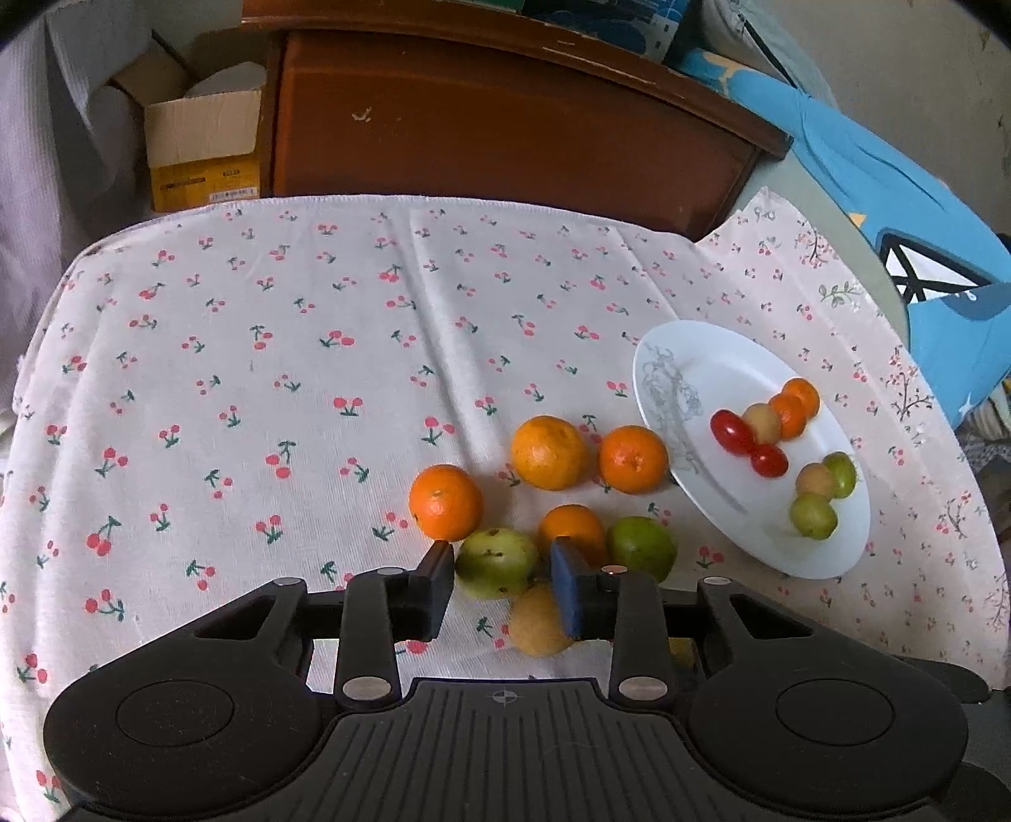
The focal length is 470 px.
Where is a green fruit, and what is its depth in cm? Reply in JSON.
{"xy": [496, 560], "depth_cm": 15.5}
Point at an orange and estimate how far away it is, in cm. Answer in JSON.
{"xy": [443, 501], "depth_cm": 17.2}
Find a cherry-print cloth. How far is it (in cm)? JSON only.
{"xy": [240, 384], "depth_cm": 20.1}
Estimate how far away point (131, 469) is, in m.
0.16
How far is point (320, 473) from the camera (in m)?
0.19
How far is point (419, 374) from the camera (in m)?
0.24
